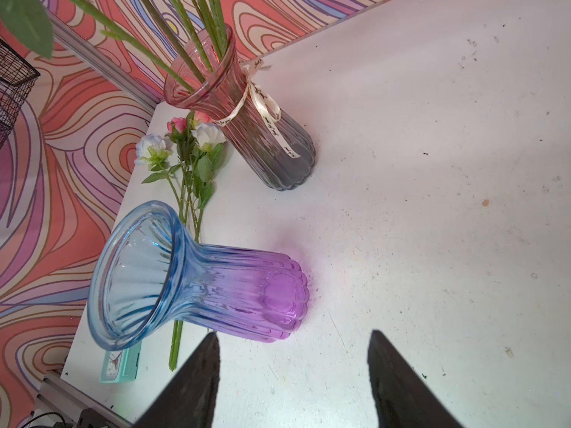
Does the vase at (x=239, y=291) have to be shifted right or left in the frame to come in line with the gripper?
Right.
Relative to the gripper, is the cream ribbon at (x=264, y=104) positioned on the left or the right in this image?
Left.
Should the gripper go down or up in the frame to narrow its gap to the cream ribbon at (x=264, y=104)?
Up.
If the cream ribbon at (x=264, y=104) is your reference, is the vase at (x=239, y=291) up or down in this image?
Down.
